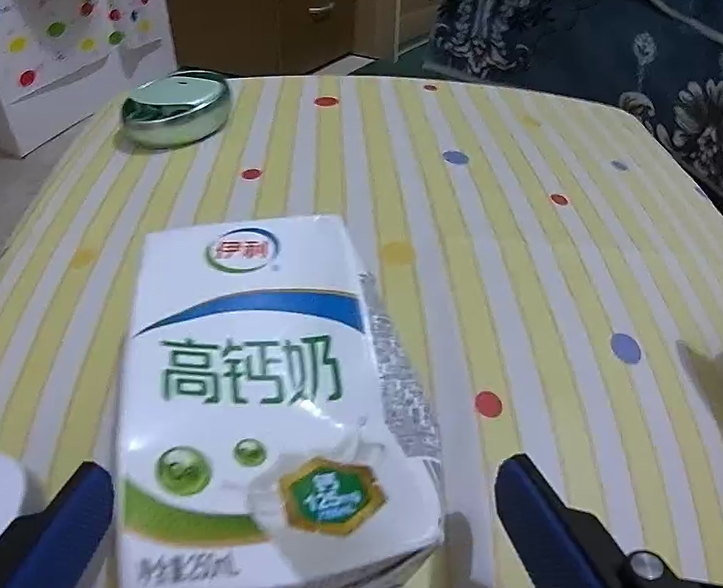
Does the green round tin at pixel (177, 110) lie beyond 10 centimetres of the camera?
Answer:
Yes.
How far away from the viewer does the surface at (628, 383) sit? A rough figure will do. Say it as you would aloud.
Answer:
Sixteen centimetres.
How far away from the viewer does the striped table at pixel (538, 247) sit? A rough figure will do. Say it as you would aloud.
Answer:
Twenty-one centimetres.
